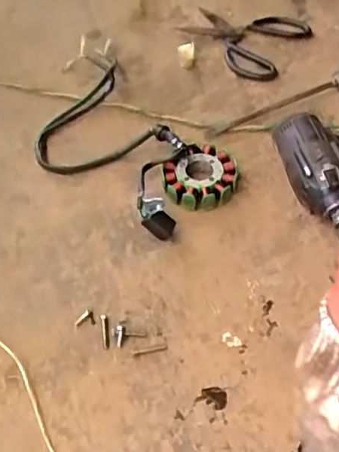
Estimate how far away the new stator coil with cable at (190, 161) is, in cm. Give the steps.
Edge pixels: (70, 107), (225, 201)
Actual size ≈ 21.8 cm
Size in the image = √((225 - 70)² + (201 - 107)²) = 181 px
Focal length ≈ 580 px
Depth = focal length · actual size / size in the image = 580 · 21.8 / 181 = 69.9 cm
